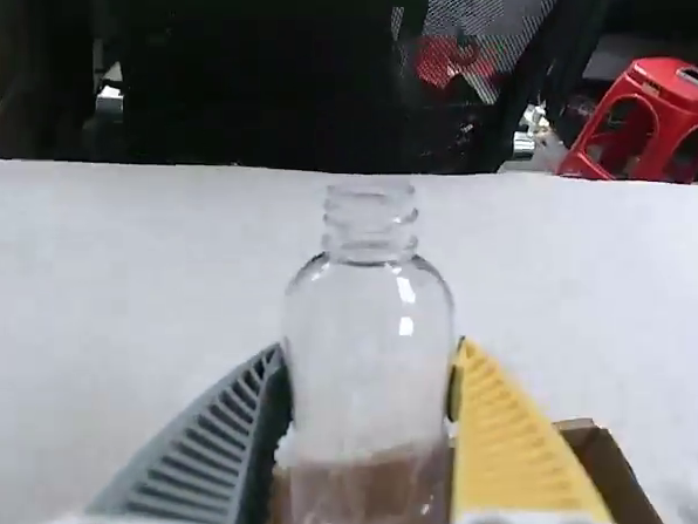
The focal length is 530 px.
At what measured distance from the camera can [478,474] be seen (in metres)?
0.09

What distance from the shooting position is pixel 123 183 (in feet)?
1.16

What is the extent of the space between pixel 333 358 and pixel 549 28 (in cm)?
51.7

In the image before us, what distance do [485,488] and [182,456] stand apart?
0.05 meters

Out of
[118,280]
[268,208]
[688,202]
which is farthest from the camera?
[688,202]

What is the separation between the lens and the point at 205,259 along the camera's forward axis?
31.2 cm

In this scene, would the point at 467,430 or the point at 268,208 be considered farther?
the point at 268,208

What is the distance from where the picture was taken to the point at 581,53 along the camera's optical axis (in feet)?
6.08

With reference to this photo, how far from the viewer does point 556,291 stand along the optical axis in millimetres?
330

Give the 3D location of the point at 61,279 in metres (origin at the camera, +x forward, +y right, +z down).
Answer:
(0.288, -0.155, 0.009)

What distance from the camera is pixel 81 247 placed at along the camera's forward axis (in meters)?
0.31

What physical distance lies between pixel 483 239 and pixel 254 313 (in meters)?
0.17

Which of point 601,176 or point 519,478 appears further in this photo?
point 601,176

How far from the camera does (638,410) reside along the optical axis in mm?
272

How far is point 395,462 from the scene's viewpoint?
117mm

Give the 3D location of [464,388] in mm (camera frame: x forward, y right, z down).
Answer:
(113, 25, 27)

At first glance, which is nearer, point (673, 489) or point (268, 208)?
point (673, 489)

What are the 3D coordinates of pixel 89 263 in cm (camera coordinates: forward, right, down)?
(29.9, -14.6, 0.1)

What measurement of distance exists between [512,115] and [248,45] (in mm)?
295

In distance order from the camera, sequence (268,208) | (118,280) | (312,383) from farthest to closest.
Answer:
(268,208) > (118,280) > (312,383)

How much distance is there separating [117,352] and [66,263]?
7.4 cm

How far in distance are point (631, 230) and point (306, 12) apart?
330 mm

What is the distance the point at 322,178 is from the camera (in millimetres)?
386
